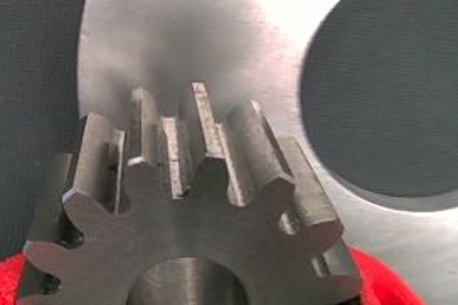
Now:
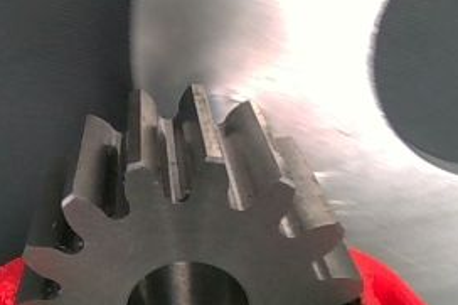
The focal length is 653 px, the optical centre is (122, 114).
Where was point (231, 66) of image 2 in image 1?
hidden
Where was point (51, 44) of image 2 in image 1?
[12, 137]
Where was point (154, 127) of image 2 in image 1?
on the gripper
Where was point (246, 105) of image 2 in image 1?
on the gripper
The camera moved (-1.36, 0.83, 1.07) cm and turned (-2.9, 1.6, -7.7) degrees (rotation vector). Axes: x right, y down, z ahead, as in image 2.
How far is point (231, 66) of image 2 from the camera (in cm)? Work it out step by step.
Match in image 1: hidden, so can't triangulate
Estimated depth ≈ 12.2 cm
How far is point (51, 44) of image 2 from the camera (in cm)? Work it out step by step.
Match in image 1: (12, 137)
Lens distortion: small
Corrected for the turn = (12, 137) rotated by (2.9, -1.6, 7.7) degrees = (-7, 88)
Parallax in x = -7 − 51 = -58 px
Pixels from centre = -7 − 122 = -129 px
Depth = (focal length × move right − pixels from centre × move ahead) / parallax = (653 × (-1.36) − (-129) × 1.07) / (-58) = (-888.08 − (-138.03)) / (-58) = -750.05 / (-58) = 12.9 cm
